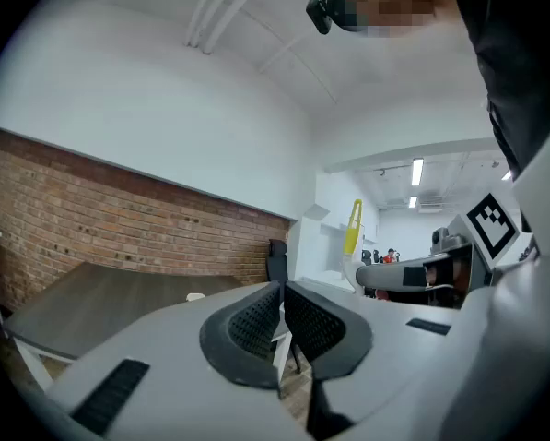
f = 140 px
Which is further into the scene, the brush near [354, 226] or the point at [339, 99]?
The point at [339, 99]
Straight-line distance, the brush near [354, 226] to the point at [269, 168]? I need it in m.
1.285 metres
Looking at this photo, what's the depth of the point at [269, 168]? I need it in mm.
1336 millimetres
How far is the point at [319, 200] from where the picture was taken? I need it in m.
1.538 metres
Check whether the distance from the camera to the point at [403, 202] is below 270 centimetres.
No
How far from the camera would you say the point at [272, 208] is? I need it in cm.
137.0 centimetres
